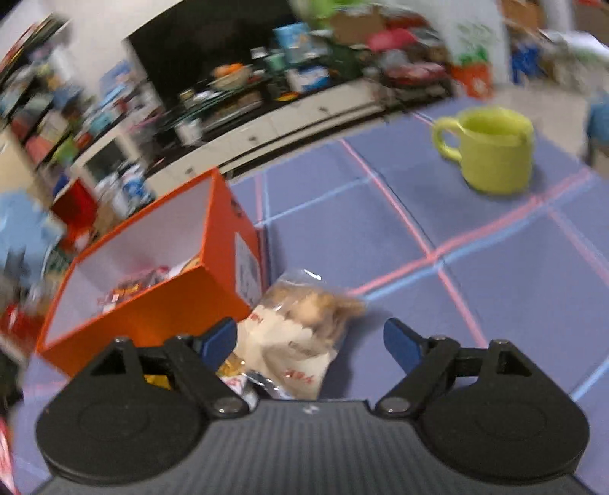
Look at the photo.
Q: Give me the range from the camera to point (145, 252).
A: About 13.2 in from the camera.
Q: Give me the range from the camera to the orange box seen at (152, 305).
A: About 7.1 in from the camera.
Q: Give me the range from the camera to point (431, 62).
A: About 44.0 in from the camera.
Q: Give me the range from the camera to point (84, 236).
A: About 55.0 in from the camera.
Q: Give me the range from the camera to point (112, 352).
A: About 2.8 in from the camera.
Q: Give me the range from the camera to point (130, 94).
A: About 54.6 in from the camera.
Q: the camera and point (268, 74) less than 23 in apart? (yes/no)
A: no
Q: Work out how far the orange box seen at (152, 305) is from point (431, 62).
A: 61.2 in
